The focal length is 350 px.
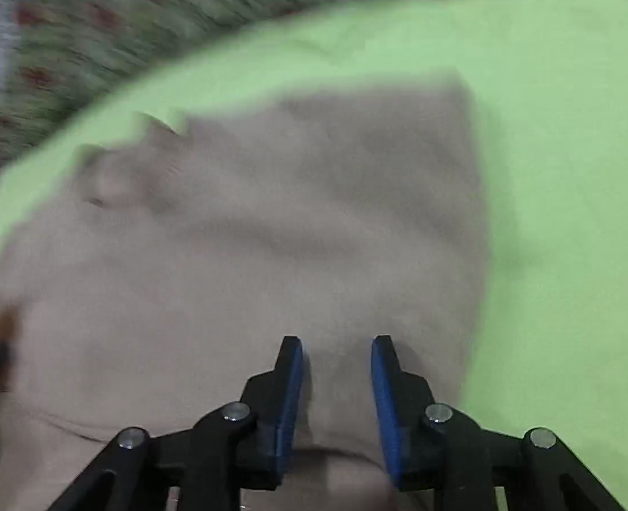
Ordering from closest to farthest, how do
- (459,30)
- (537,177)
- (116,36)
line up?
(537,177), (459,30), (116,36)

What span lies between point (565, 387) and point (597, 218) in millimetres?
93

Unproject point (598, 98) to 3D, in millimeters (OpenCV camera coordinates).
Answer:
(201, -114, 168)

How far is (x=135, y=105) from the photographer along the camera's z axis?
341 mm

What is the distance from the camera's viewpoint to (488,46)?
0.742 ft

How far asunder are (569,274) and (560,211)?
3.7cm

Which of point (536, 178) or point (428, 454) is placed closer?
point (428, 454)

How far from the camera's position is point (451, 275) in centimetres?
14.4

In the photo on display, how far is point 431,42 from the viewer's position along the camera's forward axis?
9.74 inches

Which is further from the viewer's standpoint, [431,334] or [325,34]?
[325,34]

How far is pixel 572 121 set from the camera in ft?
0.559

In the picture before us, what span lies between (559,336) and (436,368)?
0.207 feet

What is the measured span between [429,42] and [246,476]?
0.316 m

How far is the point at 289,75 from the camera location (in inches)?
10.98

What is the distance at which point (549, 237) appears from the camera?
14.9cm

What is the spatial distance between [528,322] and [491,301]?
21mm

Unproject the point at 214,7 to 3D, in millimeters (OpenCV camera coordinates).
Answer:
(-98, -234, 260)

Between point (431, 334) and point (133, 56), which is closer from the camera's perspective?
point (431, 334)

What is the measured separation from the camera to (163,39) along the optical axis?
0.291 metres

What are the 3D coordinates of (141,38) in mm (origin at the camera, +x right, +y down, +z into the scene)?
(-187, -229, 285)

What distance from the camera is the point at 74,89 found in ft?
1.084

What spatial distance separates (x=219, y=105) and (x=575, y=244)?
0.965 ft

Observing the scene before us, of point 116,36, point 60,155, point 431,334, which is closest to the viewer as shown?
point 431,334
